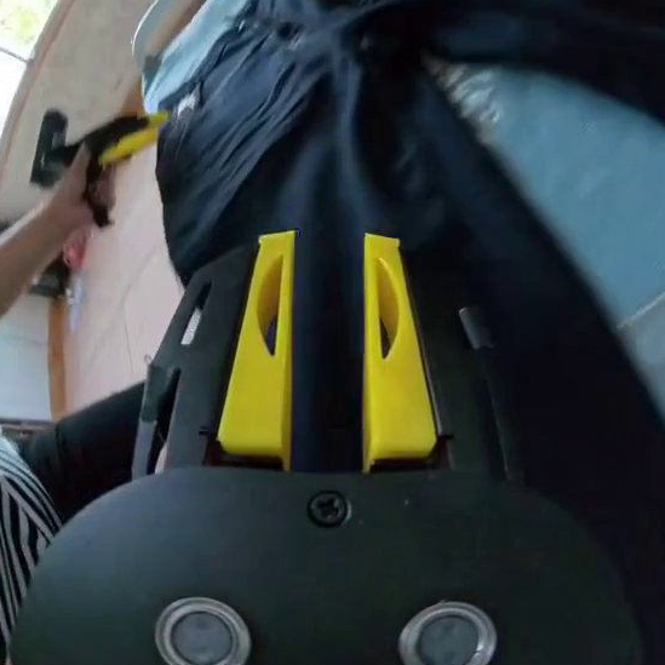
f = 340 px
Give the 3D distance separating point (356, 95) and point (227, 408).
25 cm
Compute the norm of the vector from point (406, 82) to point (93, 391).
289 cm
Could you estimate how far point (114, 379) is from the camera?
204 cm
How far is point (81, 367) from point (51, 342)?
86 cm
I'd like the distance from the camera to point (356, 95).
22 cm
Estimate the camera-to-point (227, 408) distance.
7 cm
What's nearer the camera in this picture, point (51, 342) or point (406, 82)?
Point (406, 82)
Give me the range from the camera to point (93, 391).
229 cm
